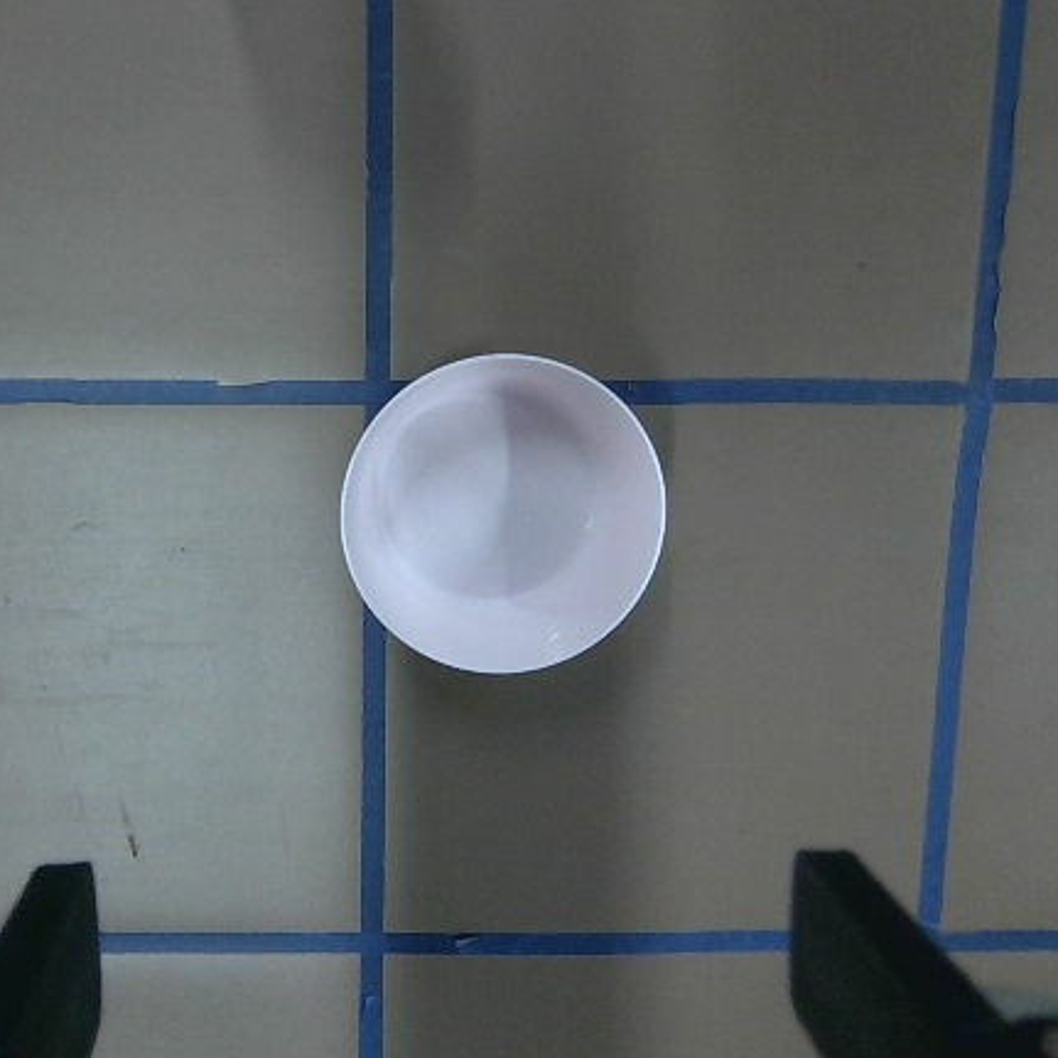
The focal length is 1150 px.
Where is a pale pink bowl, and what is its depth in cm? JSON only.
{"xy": [501, 514], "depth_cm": 45.6}
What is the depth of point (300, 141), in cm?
43.5
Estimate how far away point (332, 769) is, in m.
0.485
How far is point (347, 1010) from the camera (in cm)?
50.2
